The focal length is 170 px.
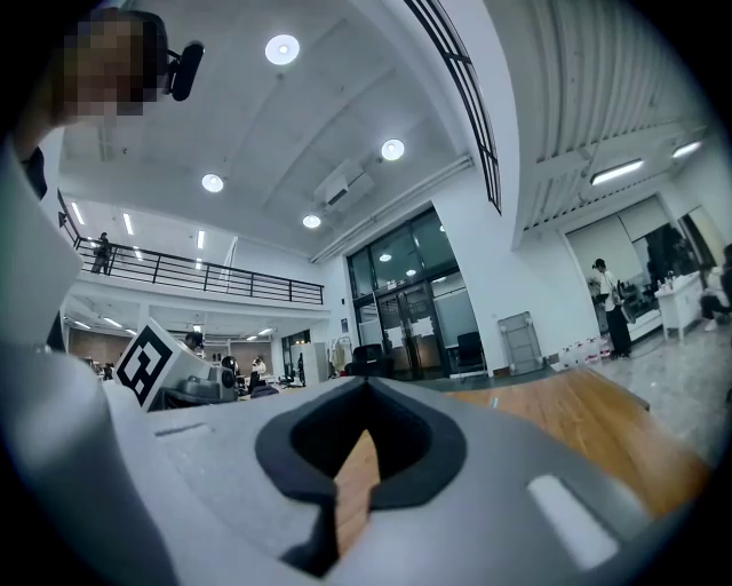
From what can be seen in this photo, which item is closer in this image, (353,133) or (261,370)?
(353,133)

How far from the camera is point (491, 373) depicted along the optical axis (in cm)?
290.8

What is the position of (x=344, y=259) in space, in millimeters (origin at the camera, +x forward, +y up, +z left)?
(6288, 1200, 823)

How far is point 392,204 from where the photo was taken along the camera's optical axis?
15.073 ft

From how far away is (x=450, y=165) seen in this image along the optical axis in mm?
3540

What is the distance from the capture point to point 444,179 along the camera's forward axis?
389.2 centimetres

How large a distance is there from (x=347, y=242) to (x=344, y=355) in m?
3.898

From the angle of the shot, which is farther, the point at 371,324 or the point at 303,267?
the point at 303,267

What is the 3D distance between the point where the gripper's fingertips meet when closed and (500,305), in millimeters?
3989

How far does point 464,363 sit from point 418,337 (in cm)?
145.6

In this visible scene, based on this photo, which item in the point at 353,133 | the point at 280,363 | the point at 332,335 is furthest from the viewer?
the point at 280,363

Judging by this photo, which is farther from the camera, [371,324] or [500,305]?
[371,324]

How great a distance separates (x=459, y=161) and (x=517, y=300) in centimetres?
355.3

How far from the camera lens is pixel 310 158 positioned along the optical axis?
4.024 meters

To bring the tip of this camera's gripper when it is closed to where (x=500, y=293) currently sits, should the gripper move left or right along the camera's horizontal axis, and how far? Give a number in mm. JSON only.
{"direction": "right", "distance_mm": 2745}

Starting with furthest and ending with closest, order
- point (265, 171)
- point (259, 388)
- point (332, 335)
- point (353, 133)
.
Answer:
1. point (332, 335)
2. point (265, 171)
3. point (353, 133)
4. point (259, 388)

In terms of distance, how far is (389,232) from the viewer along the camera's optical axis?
5.474 m

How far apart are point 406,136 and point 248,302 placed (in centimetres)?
620.5

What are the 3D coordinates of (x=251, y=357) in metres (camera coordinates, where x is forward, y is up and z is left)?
(6.688, -3.003, 5.265)

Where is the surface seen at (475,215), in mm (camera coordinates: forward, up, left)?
(3496, 1795, -2558)

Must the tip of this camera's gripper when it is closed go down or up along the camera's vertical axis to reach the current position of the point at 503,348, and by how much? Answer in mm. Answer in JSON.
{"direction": "down", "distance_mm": 1084}

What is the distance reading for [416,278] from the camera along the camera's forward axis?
4609mm

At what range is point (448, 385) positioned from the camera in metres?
3.236

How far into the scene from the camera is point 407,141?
12.263 ft

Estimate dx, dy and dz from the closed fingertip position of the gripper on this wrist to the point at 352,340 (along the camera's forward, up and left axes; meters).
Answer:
(5.298, -1.520, 0.449)

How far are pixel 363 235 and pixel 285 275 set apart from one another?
3028 millimetres

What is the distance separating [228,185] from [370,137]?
4.442 metres
